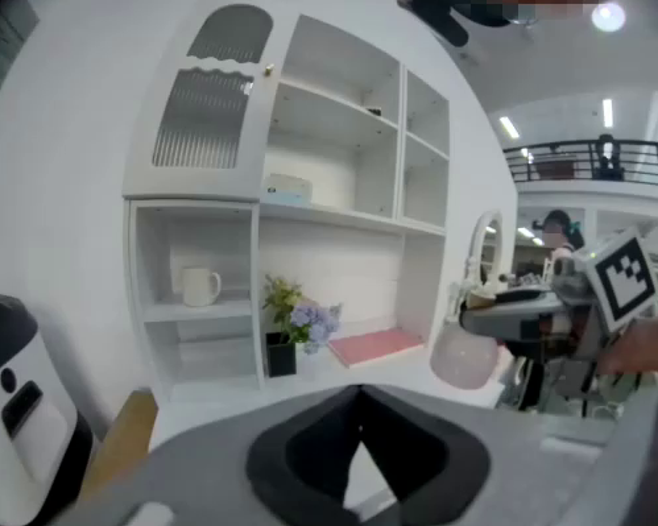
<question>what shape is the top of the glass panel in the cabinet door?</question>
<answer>a rounded arch</answer>
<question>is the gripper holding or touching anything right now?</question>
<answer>no, it doesn't seem to be holding or touching anything.</answer>
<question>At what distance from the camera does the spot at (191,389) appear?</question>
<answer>Approximately 18.5 inches</answer>
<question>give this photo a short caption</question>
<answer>gripper facing a white shelving unit</answer>
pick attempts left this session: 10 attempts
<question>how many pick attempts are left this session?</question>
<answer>10 attempts</answer>
